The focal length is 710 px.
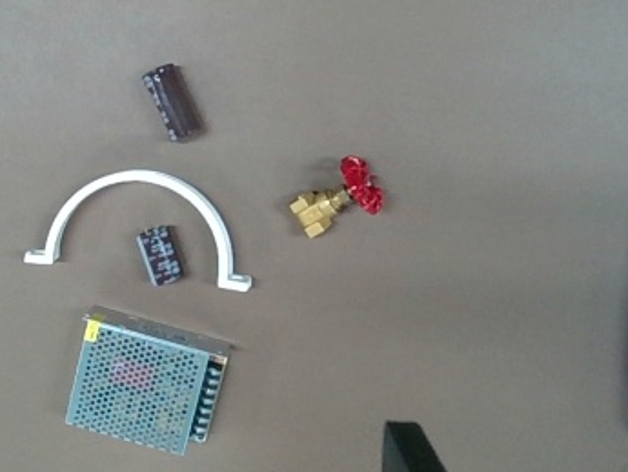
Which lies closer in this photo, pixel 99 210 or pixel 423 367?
pixel 99 210

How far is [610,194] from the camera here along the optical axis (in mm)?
632

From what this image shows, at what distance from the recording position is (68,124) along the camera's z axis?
597 mm

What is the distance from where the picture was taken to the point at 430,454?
140mm

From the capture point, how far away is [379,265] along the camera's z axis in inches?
24.95

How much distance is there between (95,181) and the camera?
594mm

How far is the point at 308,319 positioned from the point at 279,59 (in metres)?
0.23

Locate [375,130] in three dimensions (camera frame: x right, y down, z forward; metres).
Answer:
(0.051, -0.091, 0.611)

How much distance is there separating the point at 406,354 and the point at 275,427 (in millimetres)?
136

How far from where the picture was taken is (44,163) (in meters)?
0.60

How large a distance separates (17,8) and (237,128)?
22.0 cm

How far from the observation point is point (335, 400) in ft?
2.15

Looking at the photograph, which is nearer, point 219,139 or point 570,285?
point 219,139

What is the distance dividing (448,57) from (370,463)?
1.208ft

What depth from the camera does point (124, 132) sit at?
1.971ft

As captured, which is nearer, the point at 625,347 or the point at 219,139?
the point at 219,139

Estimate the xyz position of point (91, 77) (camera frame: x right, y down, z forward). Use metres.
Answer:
(-0.193, -0.138, 0.590)

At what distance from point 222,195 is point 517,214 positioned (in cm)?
25.3

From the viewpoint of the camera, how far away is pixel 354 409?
0.66 metres

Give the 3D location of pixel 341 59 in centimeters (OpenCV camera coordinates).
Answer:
(2.2, -15.0, 59.8)

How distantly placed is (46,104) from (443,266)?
0.38 m
